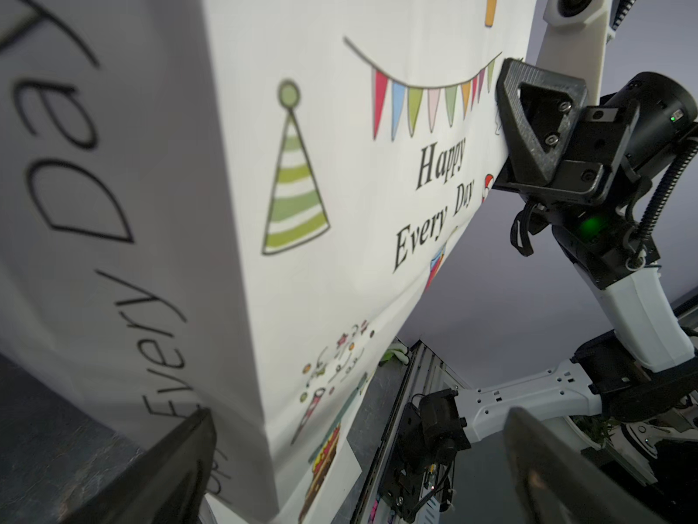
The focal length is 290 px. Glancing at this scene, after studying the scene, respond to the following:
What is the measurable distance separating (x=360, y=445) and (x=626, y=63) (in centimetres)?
77.6

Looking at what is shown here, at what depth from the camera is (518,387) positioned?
0.441m

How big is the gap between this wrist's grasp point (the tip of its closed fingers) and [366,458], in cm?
48.1

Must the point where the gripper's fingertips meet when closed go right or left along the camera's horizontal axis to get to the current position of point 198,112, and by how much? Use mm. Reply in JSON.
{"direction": "left", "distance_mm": 25}

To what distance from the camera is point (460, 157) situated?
0.132m

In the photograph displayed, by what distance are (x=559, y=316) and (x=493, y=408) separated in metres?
0.366

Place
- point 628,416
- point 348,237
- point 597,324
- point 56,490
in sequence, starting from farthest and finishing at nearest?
point 597,324
point 628,416
point 56,490
point 348,237

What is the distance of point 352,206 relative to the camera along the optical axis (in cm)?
7.7

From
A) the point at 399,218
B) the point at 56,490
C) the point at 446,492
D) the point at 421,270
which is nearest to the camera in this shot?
the point at 399,218

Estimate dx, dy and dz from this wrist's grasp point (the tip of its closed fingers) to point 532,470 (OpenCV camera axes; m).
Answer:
(0.045, 0.000, -0.021)

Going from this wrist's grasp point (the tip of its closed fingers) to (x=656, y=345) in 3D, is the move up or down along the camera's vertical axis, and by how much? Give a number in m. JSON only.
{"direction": "down", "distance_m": 0.043}

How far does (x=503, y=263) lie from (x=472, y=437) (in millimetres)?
380

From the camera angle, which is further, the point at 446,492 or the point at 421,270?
the point at 446,492

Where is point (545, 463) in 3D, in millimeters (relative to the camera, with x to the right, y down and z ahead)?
(47, 45, 70)

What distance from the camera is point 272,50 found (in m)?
0.047

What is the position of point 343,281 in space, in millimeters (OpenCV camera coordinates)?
(-1, 5, 88)

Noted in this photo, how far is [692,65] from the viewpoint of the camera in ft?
1.551

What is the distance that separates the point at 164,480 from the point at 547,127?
0.232 m

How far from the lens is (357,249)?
0.087 meters

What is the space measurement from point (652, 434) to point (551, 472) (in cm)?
144.1

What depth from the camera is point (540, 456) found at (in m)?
0.072

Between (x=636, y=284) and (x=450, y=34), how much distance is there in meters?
0.347

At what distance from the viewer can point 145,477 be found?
71 mm

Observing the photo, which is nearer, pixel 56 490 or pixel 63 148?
pixel 63 148

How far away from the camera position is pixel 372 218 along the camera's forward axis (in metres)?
0.087

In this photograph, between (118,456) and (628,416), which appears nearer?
(118,456)

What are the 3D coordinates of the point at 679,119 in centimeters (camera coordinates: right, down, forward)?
(23.9, -9.6, 20.6)
